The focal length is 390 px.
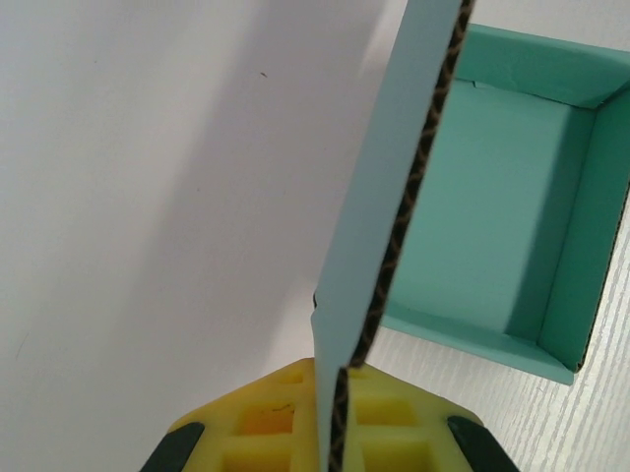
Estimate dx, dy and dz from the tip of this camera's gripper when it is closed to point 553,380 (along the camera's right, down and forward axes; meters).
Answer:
(0.106, 0.030, 0.078)

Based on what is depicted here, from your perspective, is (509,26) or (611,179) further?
(509,26)

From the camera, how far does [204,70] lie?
253 millimetres

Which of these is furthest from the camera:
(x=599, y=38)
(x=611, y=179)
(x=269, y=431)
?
(x=599, y=38)

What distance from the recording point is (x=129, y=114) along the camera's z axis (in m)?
0.256

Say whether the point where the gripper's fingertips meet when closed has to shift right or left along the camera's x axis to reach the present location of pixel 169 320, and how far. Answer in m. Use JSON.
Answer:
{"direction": "left", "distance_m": 0.087}

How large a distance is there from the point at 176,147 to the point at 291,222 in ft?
0.301

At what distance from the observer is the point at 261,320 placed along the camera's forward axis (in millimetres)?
223

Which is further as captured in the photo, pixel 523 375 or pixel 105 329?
pixel 105 329

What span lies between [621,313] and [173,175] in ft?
0.864

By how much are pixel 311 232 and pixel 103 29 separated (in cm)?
21.0

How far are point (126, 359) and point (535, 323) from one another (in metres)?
0.231

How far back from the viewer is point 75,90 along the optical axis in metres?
0.265

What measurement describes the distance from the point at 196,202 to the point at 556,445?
0.237m

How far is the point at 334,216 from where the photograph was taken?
0.742ft

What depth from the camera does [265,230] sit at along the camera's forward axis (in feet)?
0.757

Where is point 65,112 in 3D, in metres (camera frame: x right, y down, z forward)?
(-0.169, -0.085, 0.263)

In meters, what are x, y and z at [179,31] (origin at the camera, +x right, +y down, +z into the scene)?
(-0.090, -0.139, 0.260)

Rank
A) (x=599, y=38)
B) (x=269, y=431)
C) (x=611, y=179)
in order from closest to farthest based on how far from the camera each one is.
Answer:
(x=269, y=431), (x=611, y=179), (x=599, y=38)

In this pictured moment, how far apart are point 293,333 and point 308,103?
0.139m

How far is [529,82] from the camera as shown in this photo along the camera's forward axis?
0.203 meters

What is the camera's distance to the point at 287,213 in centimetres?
23.0

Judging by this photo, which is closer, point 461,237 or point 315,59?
point 461,237

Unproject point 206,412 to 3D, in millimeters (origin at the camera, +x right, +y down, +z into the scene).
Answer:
(-19, 31, 68)

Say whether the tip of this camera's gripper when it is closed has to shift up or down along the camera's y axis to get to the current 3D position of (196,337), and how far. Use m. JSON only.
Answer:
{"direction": "down", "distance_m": 0.025}

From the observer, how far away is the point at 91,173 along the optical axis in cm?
25.3

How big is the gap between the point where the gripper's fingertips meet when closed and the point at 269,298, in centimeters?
13.4
